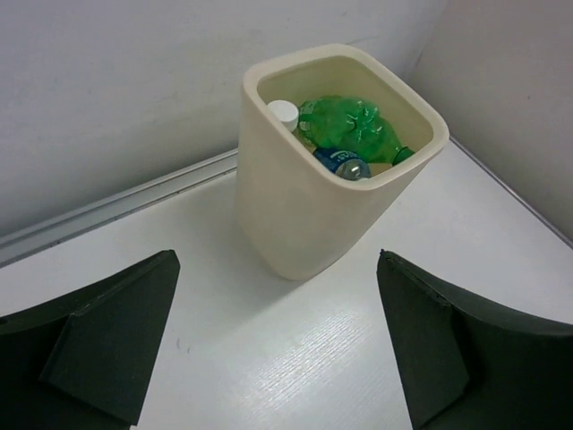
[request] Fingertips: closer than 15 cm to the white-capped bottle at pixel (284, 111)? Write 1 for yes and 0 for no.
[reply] 0
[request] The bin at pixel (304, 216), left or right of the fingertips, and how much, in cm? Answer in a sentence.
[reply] For the fingers to line up with the bin at pixel (304, 216), the hand should shift 2.5 cm right.
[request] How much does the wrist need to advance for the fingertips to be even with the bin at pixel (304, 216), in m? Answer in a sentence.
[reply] Along the gripper's pointing direction, the bin at pixel (304, 216) lies ahead of the fingertips by 0.170 m.
